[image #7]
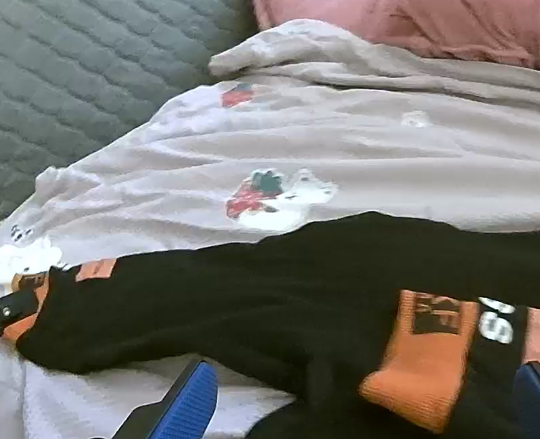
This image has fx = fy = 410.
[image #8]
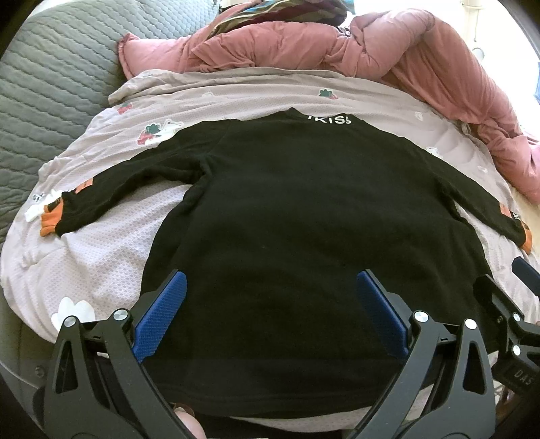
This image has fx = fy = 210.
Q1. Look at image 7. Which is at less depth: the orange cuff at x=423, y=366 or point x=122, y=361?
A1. Going with the orange cuff at x=423, y=366.

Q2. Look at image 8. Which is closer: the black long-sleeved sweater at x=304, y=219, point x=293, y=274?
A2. Point x=293, y=274 is closer.

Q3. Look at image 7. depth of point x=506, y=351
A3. It's roughly 20.1 centimetres from the lens.

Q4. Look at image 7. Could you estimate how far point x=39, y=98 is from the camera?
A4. 54.8 centimetres.

